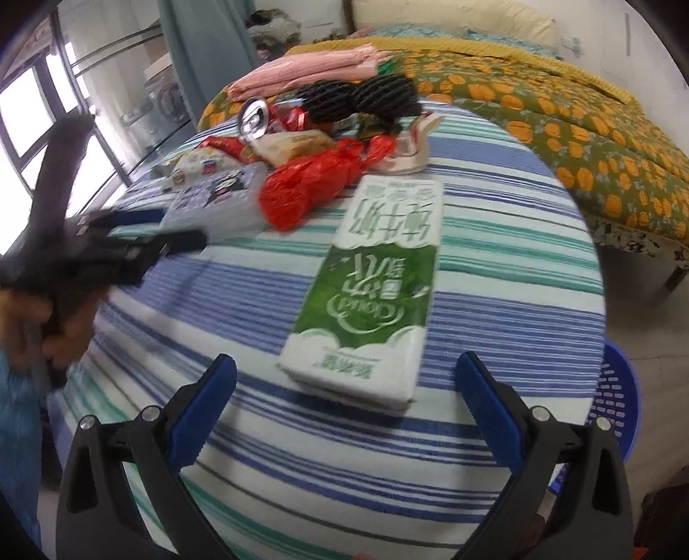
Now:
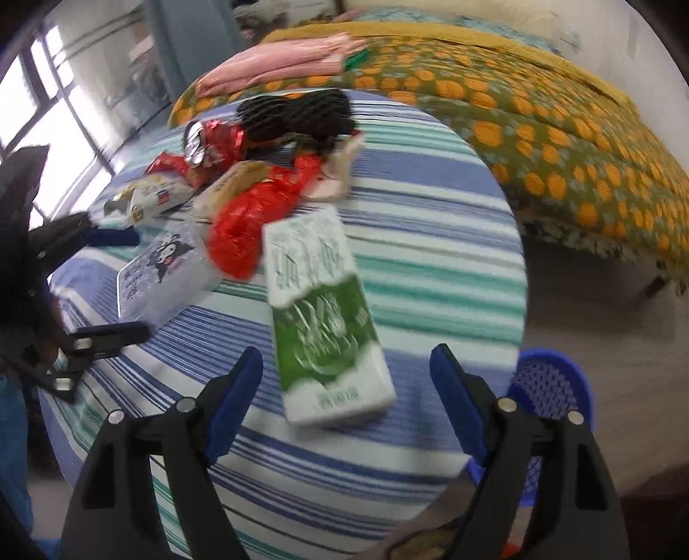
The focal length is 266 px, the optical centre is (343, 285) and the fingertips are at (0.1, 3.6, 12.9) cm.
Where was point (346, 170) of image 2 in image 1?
[422, 145]
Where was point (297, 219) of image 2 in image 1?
[399, 181]
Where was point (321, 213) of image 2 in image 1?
[424, 181]
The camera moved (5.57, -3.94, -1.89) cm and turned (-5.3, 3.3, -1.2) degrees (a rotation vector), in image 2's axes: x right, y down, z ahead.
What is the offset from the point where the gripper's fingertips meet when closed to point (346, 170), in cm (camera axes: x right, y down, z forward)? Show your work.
In image 1: (422, 145)
Lens distortion: too large to triangulate
Depth: about 19.5 cm
Right of the camera: about 0.2 cm
Down from the camera: about -9.0 cm
Offset = (right, down, depth) - fingertips = (0.2, -9.0, 19.5) - (0.1, 3.6, 12.9) = (0.1, -12.6, 6.6) cm
Would the fingertips close on that exact spot? no
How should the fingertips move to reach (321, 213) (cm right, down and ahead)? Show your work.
In image 1: (424, 181)
Lens distortion: too large to triangulate
Depth: about 15.7 cm
Right of the camera = (x - centre x) * depth / focal length = (321 - 343) * 15.7 / 266 = -1.3 cm
Down from the camera = (y - centre y) * depth / focal length = (213 - 285) * 15.7 / 266 = -4.2 cm
Offset = (right, down, depth) - fingertips = (-1.3, -4.2, 15.7) - (0.1, 3.6, 12.9) = (-1.4, -7.8, 2.8) cm
Would the fingertips close on that exact spot? no
